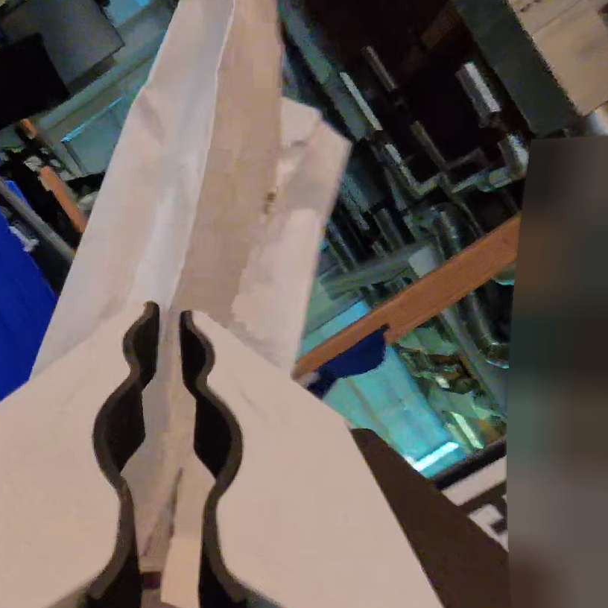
(1) If I drew a straight line from the white paper parts bag located at [208, 148] to pixel [113, 265], how long would it be? (in inches)
Solution: 1.4 inches
(2) Give me the depth of pixel [401, 508]. (in inches)
Solution: 3.3 inches
(3) What's the range from the camera to pixel [113, 265]? (in inches)
Solution: 5.8 inches
(4) Which is the more faraway one, pixel [337, 464] or the white paper parts bag located at [208, 148]?
Solution: the white paper parts bag located at [208, 148]
(5) Any idea how far pixel [228, 505] is from pixel [233, 39]? (in inches)
Solution: 4.7 inches
